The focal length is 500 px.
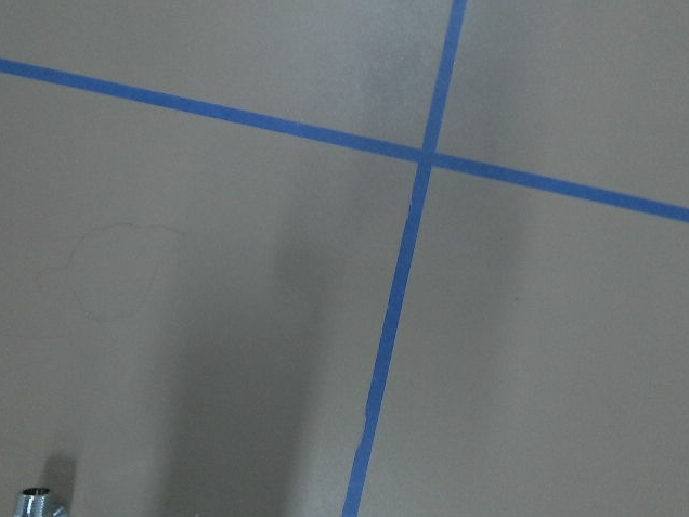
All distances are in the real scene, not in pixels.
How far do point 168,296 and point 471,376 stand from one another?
0.219 metres

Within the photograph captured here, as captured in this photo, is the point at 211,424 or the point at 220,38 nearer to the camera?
the point at 211,424

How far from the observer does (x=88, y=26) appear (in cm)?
37.0

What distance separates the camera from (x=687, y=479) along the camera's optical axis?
1.121 feet

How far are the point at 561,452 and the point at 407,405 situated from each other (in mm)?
110

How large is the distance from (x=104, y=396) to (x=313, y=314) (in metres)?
0.155

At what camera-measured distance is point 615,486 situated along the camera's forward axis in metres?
0.341

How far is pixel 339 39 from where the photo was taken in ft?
1.213

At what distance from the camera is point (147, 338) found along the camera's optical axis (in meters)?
0.349

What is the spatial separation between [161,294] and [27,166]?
5.36 inches

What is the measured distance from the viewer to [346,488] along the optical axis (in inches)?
13.39

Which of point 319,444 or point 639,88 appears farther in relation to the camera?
point 639,88

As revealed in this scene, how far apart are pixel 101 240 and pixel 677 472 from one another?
43.3 cm

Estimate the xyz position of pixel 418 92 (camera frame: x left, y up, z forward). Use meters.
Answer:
(-0.054, 0.122, 0.366)

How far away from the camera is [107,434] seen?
343mm

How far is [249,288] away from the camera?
13.88 inches

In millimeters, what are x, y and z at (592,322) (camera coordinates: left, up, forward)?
(-174, -45, 352)

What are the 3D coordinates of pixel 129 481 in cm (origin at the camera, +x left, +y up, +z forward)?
(14.6, -15.2, 34.0)

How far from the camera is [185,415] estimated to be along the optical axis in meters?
0.344

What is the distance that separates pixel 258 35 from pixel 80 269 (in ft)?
0.698
